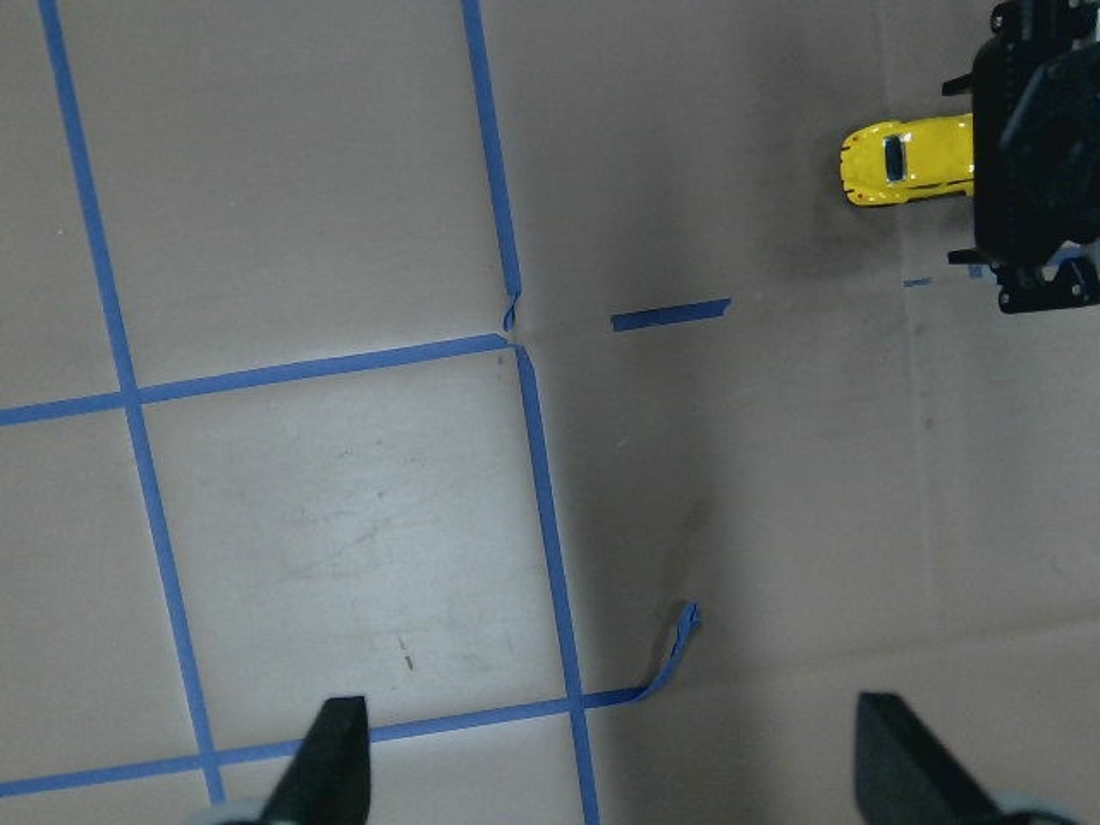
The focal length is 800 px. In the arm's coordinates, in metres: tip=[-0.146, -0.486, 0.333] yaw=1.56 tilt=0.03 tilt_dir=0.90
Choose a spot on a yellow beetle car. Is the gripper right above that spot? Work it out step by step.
Yellow beetle car: pixel (896, 162)
Where the gripper would land: (560, 439)
Error right in the picture: about 0.189 m
Error up in the picture: about 0.161 m
Picture right, in the arm's axes = (cos(yaw), sin(yaw)) = (cos(1.56), sin(1.56)) = (0.011, 1.000)
Picture up, in the arm's axes = (-sin(yaw), cos(yaw)) = (-1.000, 0.011)
Move = error right * picture right + error up * picture up = 0.189 * (0.011, 1.000) + 0.161 * (-1.000, 0.011) = (-0.159, 0.191) m
New position = tip + move = (-0.146, -0.486) + (-0.159, 0.191) = (-0.305, -0.295) m
Length of the move = sqrt((-0.159)^2 + 0.191^2) = 0.249 m
Lined up (within 0.02 m)? 0.249 >= 0.02, so no
